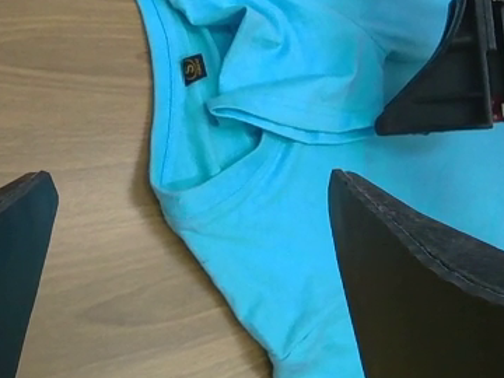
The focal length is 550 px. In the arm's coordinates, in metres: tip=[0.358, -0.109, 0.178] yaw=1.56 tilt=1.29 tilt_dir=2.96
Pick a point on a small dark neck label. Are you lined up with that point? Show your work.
Small dark neck label: pixel (193, 69)
Where the gripper would land if it went straight down: (34, 250)
Error right in the picture ~ 0.087 m
Error up in the picture ~ 0.119 m
Picture right, in the arm's axes = (cos(yaw), sin(yaw)) = (cos(1.56), sin(1.56)) = (0.011, 1.000)
Picture up, in the arm's axes = (-sin(yaw), cos(yaw)) = (-1.000, 0.011)
Move = error right * picture right + error up * picture up = 0.087 * (0.011, 1.000) + 0.119 * (-1.000, 0.011) = (-0.118, 0.088) m
Target = tip + move = (0.358, -0.109) + (-0.118, 0.088) = (0.240, -0.021) m
Length of the move = sqrt((-0.118)**2 + 0.088**2) = 0.147 m
Lined up (within 0.02 m)? 0.147 >= 0.02, so no
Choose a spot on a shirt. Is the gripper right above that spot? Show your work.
Shirt: pixel (321, 60)
Where the gripper would land if it went straight down: (34, 250)
Error right in the picture ~ 0.198 m
Error up in the picture ~ 0.154 m
Picture right, in the arm's axes = (cos(yaw), sin(yaw)) = (cos(1.56), sin(1.56)) = (0.011, 1.000)
Picture up, in the arm's axes = (-sin(yaw), cos(yaw)) = (-1.000, 0.011)
Move = error right * picture right + error up * picture up = 0.198 * (0.011, 1.000) + 0.154 * (-1.000, 0.011) = (-0.152, 0.200) m
Target = tip + move = (0.358, -0.109) + (-0.152, 0.200) = (0.206, 0.091) m
Length of the move = sqrt((-0.152)**2 + 0.200**2) = 0.251 m
Lined up (within 0.02 m)? 0.251 >= 0.02, so no
